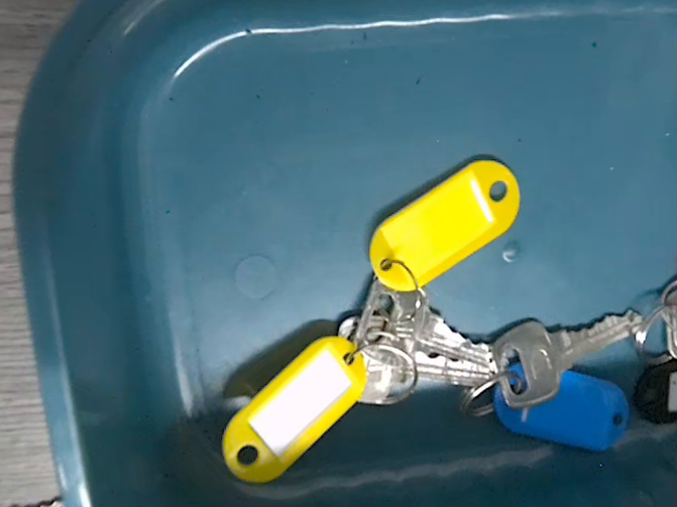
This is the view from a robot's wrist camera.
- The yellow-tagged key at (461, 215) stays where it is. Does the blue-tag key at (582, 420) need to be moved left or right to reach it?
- left
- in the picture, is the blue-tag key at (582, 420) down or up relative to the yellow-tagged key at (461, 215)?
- down
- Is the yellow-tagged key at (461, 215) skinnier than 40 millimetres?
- yes
